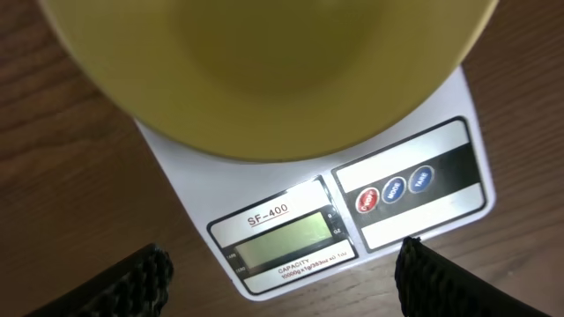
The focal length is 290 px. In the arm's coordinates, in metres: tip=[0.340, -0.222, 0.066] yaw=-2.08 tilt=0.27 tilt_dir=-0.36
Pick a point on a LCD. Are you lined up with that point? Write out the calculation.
LCD: at (286, 245)
Spot straight below the gripper: (287, 204)
Offset right in the picture: about -0.001 m
Offset up in the picture: about -0.026 m
Picture right, in the arm's axes = (cos(yaw), sin(yaw)) = (cos(-2.08), sin(-2.08)) = (-0.487, -0.873)
Picture up, in the arm's axes = (-sin(yaw), cos(yaw)) = (0.873, -0.487)
Move = offset right * picture right + offset up * picture up = -0.001 * (-0.487, -0.873) + (-0.026) * (0.873, -0.487) = (-0.022, 0.014) m
Target = tip + move = (0.340, -0.222) + (-0.022, 0.014) = (0.318, -0.208) m
Length of the move = sqrt((-0.022)^2 + 0.014^2) = 0.026 m
Lined up (within 0.02 m)? 0.026 >= 0.02, so no
